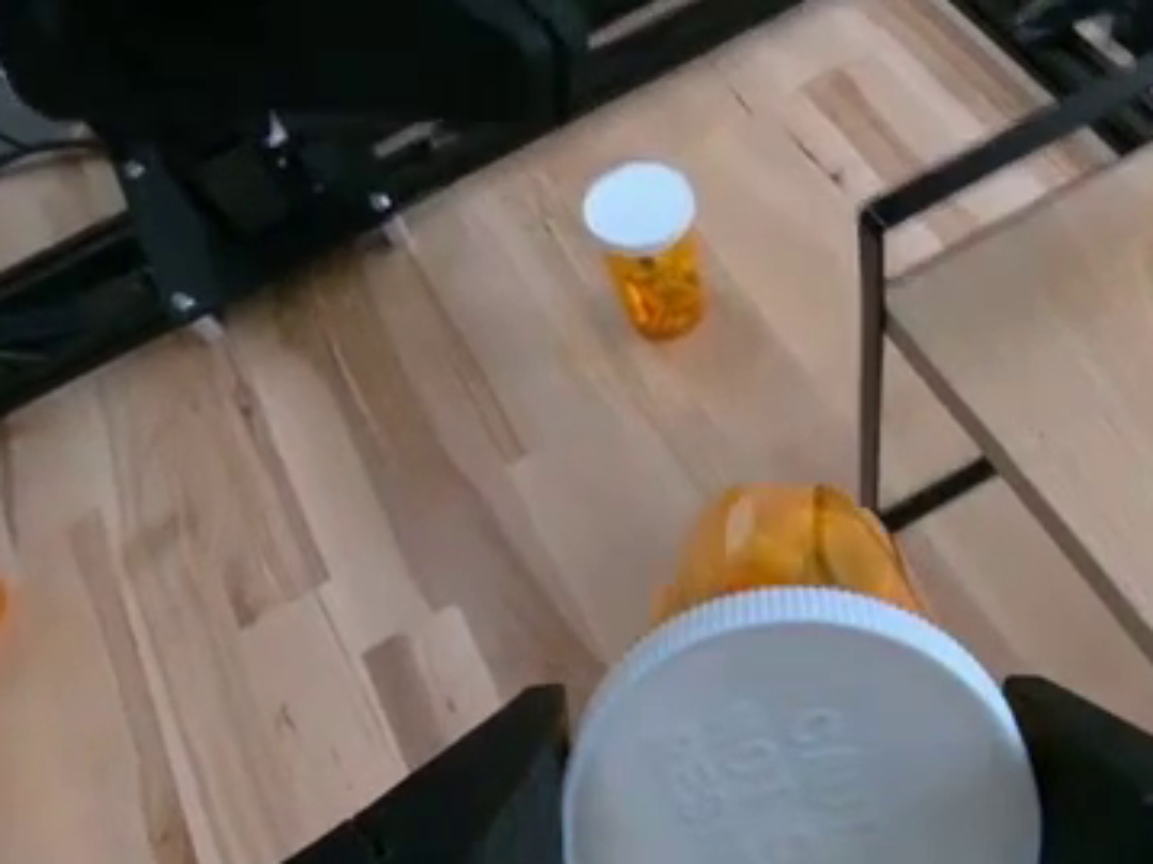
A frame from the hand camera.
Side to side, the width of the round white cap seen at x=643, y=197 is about 0.044 m.
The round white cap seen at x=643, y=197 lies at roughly 0.426 m from the camera.
